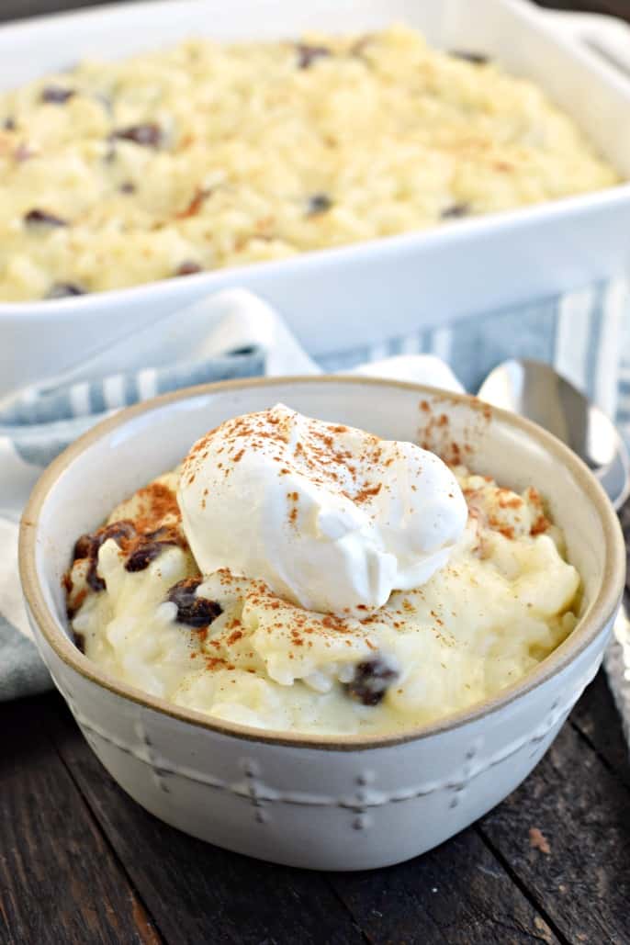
Q1. Which of the two, the whipped cream dollop or the spot at (66, 333), is further from the camera?
A1. That's the spot at (66, 333).

Q2. What's the camera depth reading for the spot at (241, 695)?
A2. 0.379 m.

Q3. Can you tell how far the spot at (523, 694) is from the camera?
A3. Around 0.368 m.

Q4. Give me the range from the camera to the spot at (39, 724).
A4. About 0.445 m from the camera.

Q5. Q: distance between the spot at (66, 333) and the whipped cream dollop located at (320, 510)?
A5. Looks like 0.175 m.

Q6. From the spot at (241, 695), how far is the spot at (523, 694)?
A6. Roughly 0.057 m.

